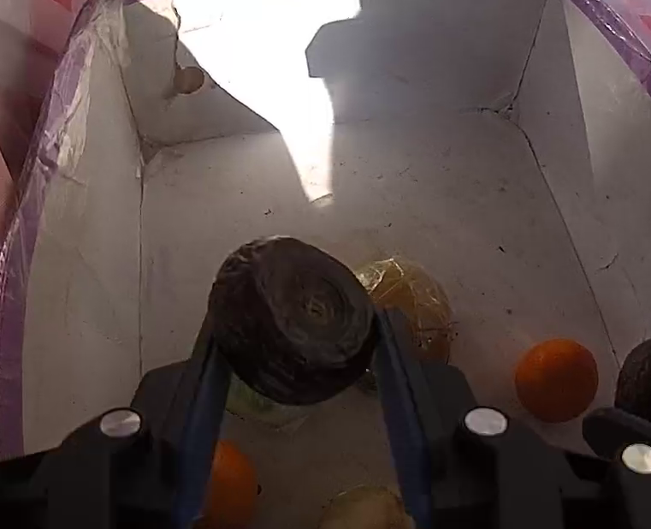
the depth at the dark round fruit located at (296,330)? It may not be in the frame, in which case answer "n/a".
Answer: 10.4 cm.
